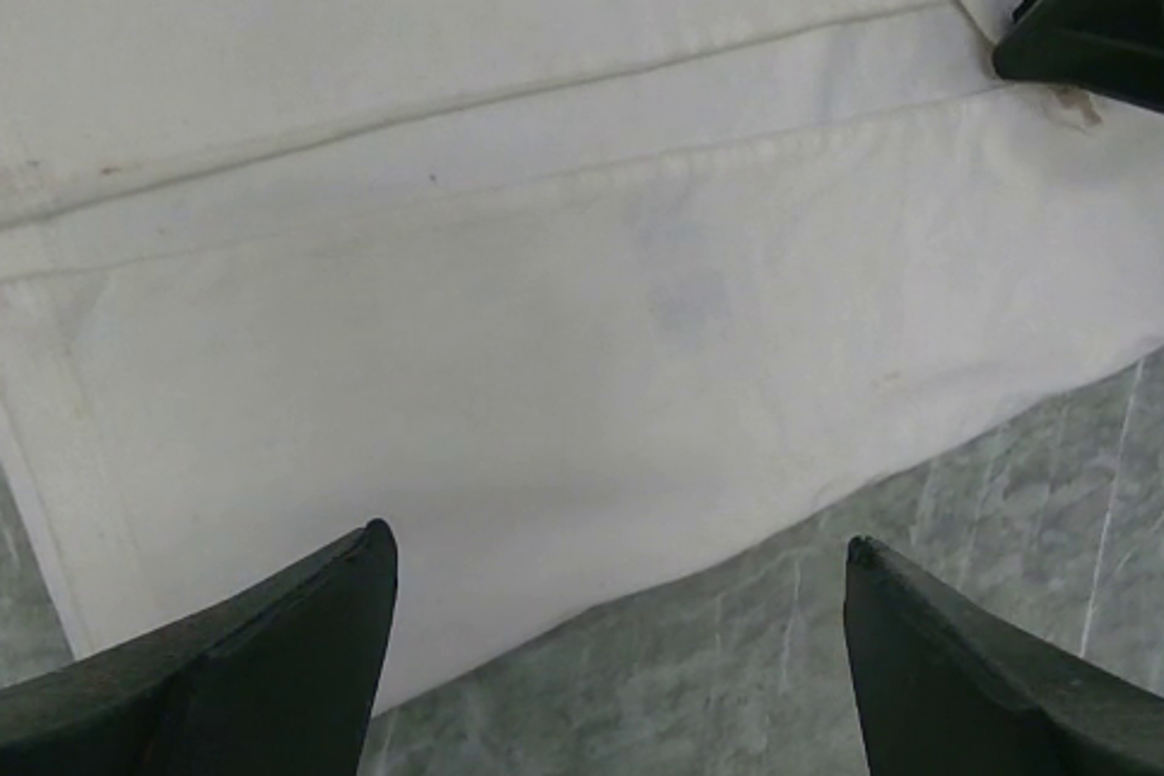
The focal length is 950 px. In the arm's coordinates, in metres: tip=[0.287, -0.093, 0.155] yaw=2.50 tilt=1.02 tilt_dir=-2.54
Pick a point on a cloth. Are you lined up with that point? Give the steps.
Cloth: at (596, 321)
Where the gripper would land if lowered vertically: (413, 524)
Offset right in the picture ≈ 0.056 m
Offset up in the picture ≈ 0.064 m
Picture right, in the arm's axes = (cos(yaw), sin(yaw)) = (cos(2.50), sin(2.50)) = (-0.801, 0.598)
Picture up, in the arm's axes = (-sin(yaw), cos(yaw)) = (-0.598, -0.801)
Move = offset right × picture right + offset up × picture up = 0.056 × (-0.801, 0.598) + 0.064 × (-0.598, -0.801) = (-0.083, -0.018) m
Goal = tip + move = (0.287, -0.093) + (-0.083, -0.018) = (0.204, -0.111) m
Distance to move = √((-0.083)² + (-0.018)²) = 0.085 m
Lined up (within 0.02 m)? 0.085 ≥ 0.02, so no
